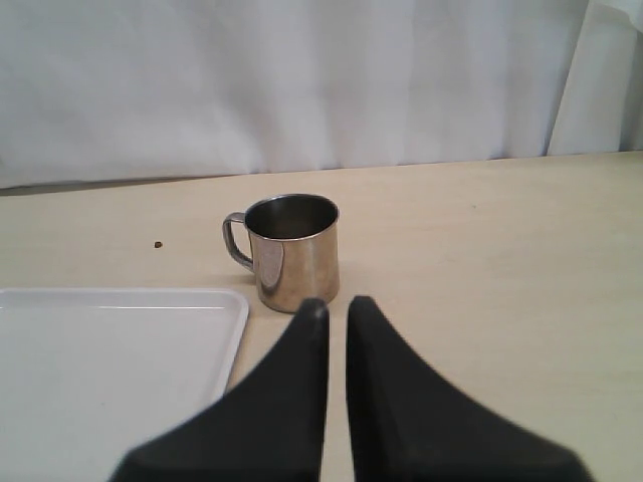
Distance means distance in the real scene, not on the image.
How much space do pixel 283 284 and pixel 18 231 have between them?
37.3 centimetres

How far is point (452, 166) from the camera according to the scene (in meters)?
0.701

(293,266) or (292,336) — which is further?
(293,266)

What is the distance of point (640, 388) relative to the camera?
1.132 feet

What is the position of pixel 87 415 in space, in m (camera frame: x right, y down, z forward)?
(-0.163, 0.136, 0.350)

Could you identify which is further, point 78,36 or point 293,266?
point 78,36

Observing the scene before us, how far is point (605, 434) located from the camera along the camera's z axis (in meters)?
0.314

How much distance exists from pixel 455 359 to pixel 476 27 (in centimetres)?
42.0

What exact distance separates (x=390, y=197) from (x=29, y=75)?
1.527ft

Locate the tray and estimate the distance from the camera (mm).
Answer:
[122,373], 382 mm

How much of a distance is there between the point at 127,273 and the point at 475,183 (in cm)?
43.6

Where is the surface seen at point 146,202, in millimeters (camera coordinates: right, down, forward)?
(-227, -25, 647)

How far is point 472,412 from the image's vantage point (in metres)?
0.068

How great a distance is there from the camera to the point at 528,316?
41.5cm

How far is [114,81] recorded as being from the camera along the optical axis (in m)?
0.620

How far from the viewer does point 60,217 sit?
0.620 meters

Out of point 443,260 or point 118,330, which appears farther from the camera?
point 443,260

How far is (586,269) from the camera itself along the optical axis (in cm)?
47.2
